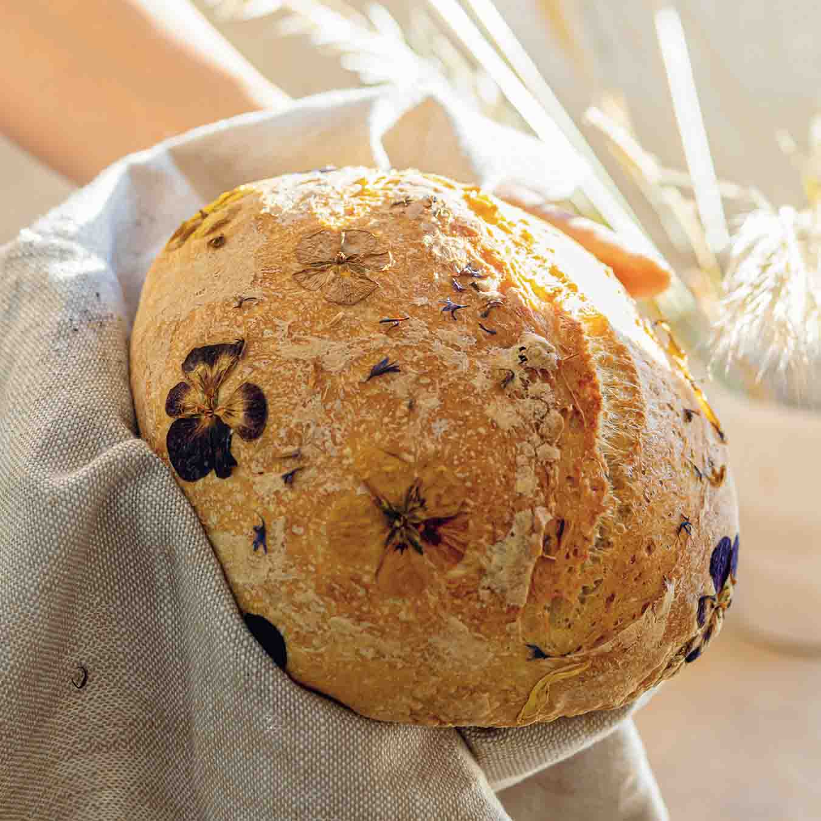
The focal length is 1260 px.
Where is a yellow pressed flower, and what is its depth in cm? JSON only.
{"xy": [401, 521], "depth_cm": 37.8}
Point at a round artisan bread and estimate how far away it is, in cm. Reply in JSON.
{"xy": [435, 450], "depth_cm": 38.0}
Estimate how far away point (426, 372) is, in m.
0.387
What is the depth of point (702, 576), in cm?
42.1
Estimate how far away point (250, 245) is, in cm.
41.7
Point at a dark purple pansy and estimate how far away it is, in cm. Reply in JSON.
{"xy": [209, 415], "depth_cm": 39.5}
